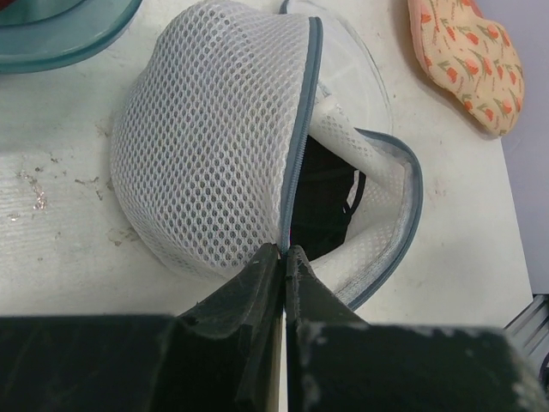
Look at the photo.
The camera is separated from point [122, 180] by 196 millimeters.
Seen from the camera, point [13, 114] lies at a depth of 202 millimeters.
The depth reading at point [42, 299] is 197 millimeters.
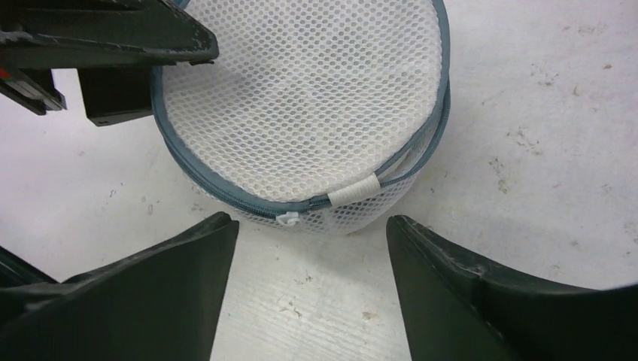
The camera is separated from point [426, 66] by 161 millimeters.
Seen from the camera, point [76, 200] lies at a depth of 380 millimeters.
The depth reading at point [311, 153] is 164 millimeters.
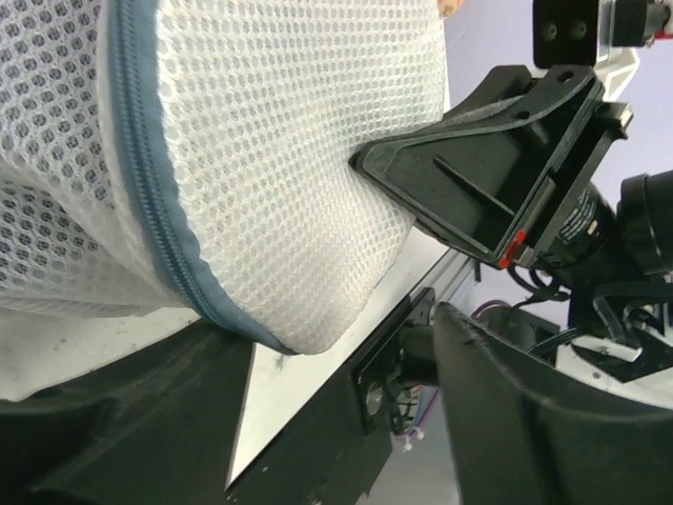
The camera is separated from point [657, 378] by 298 millimeters.
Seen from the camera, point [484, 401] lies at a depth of 87 millimeters.
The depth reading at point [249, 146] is 117 millimeters.
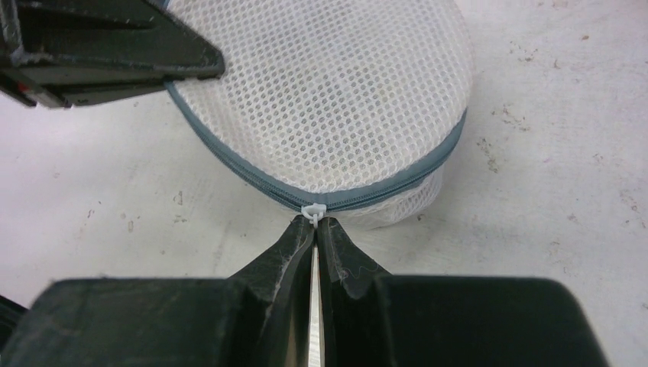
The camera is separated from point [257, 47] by 173 millimeters.
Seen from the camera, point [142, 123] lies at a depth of 366 millimeters.
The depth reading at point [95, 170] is 368 millimeters.
